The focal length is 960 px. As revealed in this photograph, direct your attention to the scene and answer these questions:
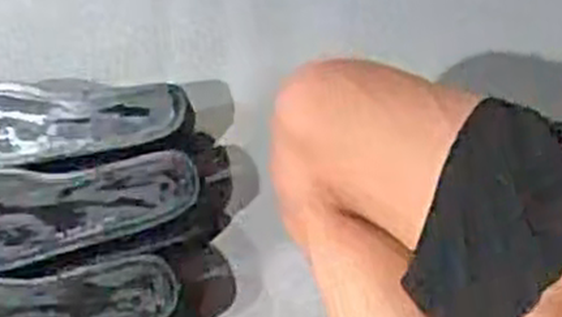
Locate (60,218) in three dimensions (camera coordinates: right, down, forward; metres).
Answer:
(-0.176, 0.048, 0.775)

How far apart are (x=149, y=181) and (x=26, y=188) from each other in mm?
102

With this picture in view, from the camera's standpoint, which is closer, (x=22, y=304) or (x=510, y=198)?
(x=510, y=198)

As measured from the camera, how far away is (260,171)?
2.696 feet

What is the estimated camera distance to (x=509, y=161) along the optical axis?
1.978 ft

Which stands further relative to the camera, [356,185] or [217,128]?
[217,128]

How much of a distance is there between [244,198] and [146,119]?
0.106 m

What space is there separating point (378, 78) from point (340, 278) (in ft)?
0.426

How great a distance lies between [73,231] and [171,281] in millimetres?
89

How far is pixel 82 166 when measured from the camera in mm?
798

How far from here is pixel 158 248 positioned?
76.1 cm

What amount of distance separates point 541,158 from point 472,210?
0.055 meters

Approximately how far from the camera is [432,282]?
24.37 inches

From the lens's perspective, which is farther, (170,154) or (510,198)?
(170,154)

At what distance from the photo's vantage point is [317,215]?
2.045 ft

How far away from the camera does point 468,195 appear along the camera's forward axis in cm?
60.8

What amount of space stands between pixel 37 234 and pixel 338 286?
0.282 m

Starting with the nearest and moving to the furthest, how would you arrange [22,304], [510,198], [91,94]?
[510,198], [22,304], [91,94]

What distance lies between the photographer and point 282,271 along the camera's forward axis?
0.775m

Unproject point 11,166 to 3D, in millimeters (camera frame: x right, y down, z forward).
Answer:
(-224, 7, 812)

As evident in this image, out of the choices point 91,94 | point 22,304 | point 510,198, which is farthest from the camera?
point 91,94

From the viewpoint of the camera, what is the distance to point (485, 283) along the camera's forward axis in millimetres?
622

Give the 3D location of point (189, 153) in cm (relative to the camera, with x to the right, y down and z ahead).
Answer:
(-7.7, -0.4, 81.6)
